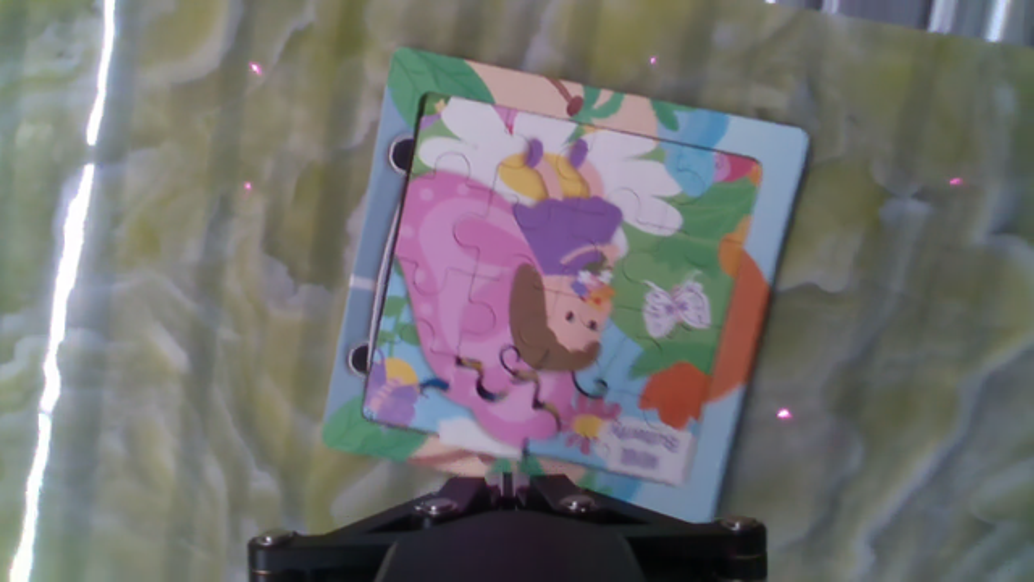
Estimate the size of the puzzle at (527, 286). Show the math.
Physical size ≈ 12.2 cm
Opposite edges: (393, 258), (720, 327)
Size in the image = √((720 - 393)² + (327 - 258)²) = 334 px
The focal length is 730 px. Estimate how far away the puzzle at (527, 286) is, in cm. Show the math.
Depth = focal length × physical size / size in the image = 730 × 12.2 / 334 = 26.7 cm
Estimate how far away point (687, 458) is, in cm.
27.2
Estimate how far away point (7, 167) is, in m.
0.266
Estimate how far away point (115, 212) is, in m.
0.268
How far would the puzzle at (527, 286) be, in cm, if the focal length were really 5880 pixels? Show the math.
Depth = focal length × physical size / size in the image = 5880 × 12.2 / 334 = 214.8 cm
